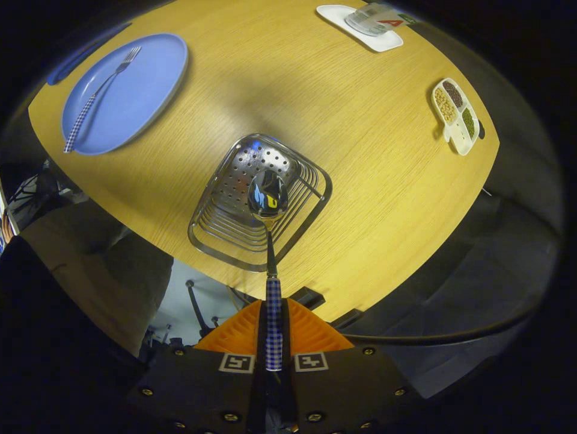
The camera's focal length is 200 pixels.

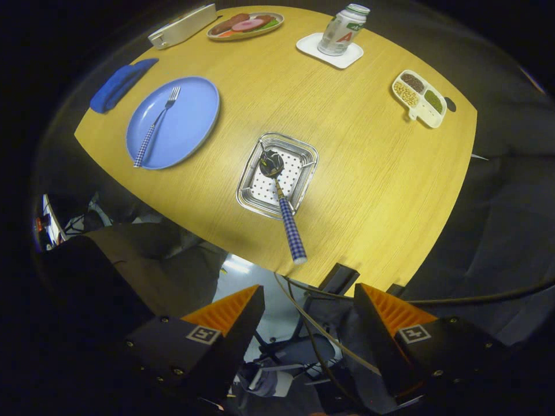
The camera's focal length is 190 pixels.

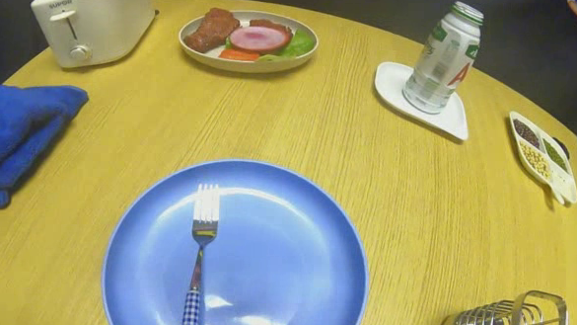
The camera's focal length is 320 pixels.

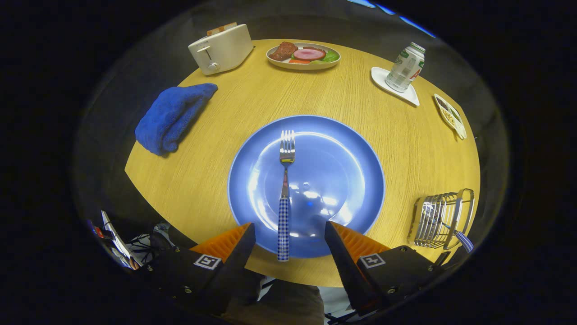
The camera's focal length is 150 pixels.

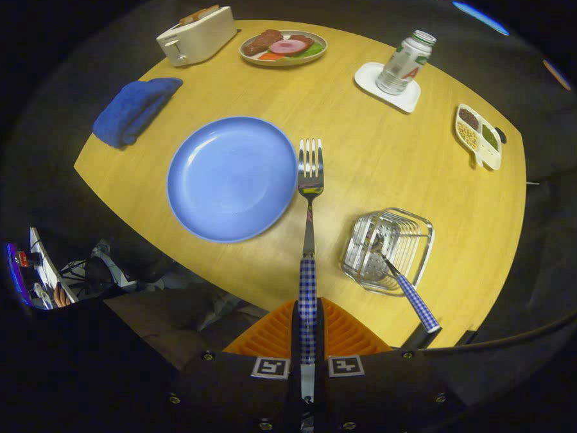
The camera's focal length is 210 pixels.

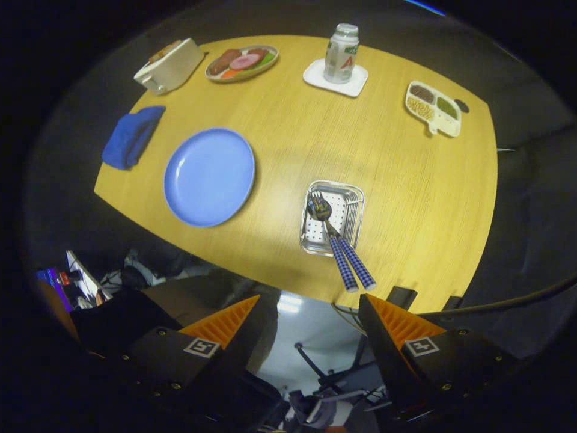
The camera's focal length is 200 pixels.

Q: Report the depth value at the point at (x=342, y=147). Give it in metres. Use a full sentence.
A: The camera is separated from the point at (x=342, y=147) by 0.336 metres.
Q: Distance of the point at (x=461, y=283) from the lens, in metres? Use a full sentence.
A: The point at (x=461, y=283) sits 0.295 metres from the camera.
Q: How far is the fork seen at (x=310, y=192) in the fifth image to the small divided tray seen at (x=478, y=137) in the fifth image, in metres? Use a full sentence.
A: The actual distance between the fork seen at (x=310, y=192) in the fifth image and the small divided tray seen at (x=478, y=137) in the fifth image is close to 0.445 metres.
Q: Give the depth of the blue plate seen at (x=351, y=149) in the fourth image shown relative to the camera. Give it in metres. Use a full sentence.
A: The estimated depth of the blue plate seen at (x=351, y=149) in the fourth image shown from the camera is 0.201 metres.
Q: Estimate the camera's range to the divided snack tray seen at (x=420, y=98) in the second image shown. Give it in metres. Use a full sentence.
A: Along the camera's viewing axis, the divided snack tray seen at (x=420, y=98) in the second image shown is 0.258 metres out.
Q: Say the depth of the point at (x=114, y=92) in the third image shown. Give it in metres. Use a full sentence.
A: Looking through the camera, the point at (x=114, y=92) in the third image shown is about 0.385 metres away.
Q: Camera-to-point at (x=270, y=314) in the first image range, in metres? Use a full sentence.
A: The distance between the lens and the point at (x=270, y=314) in the first image is 0.112 metres.
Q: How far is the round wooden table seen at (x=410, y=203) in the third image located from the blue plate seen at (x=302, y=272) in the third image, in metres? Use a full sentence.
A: The 3D distance between the round wooden table seen at (x=410, y=203) in the third image and the blue plate seen at (x=302, y=272) in the third image comes to 0.146 metres.
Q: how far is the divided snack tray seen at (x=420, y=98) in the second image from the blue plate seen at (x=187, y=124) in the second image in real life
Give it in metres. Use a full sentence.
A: Taking depth into account, the blue plate seen at (x=187, y=124) in the second image and the divided snack tray seen at (x=420, y=98) in the second image are 0.482 metres apart.
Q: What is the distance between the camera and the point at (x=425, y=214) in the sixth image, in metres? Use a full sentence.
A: Measured from the camera, the point at (x=425, y=214) in the sixth image is 0.312 metres away.
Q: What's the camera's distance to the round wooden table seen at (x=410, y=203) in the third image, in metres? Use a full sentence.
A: The estimated depth of the round wooden table seen at (x=410, y=203) in the third image from the camera is 0.313 metres.
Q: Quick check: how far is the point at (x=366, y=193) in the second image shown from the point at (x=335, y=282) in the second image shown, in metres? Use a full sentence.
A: The Euclidean distance from the point at (x=366, y=193) in the second image shown to the point at (x=335, y=282) in the second image shown measures 0.202 metres.
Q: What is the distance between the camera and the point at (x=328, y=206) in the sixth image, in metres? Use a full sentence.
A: The distance from the camera to the point at (x=328, y=206) in the sixth image comes out to 0.315 metres.
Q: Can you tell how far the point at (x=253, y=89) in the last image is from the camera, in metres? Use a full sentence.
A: The point at (x=253, y=89) in the last image has a depth from the camera of 0.365 metres.
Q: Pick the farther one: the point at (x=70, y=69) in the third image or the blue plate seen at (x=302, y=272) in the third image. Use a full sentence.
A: Between the blue plate seen at (x=302, y=272) in the third image and the point at (x=70, y=69) in the third image, the one that lies farther from the camera is the point at (x=70, y=69) in the third image.
